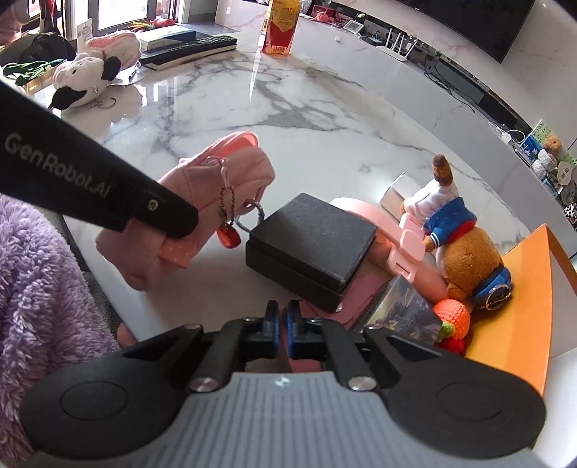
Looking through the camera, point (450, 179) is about 7.8 inches away.
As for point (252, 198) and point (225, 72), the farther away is point (225, 72).
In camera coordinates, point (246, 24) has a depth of 66.2 inches.
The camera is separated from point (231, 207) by 5.9 inches.
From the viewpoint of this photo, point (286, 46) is 18.7 inches away.
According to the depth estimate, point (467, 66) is 44.1 inches from the camera.
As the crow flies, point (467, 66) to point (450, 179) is 67.9 inches.
